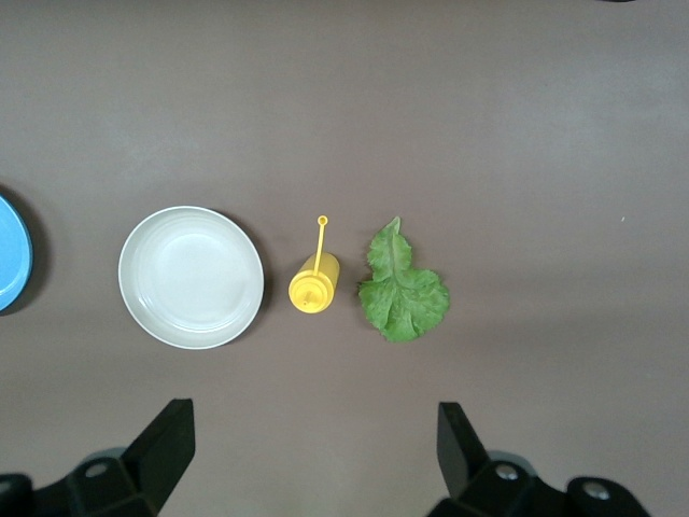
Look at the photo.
If a perception system reported the leaf's side relative to the gripper in the camera view without error, which side would it report, right or left?
right
After a horizontal flip of this photo, the leaf would be on which side of the gripper: right or left?
left
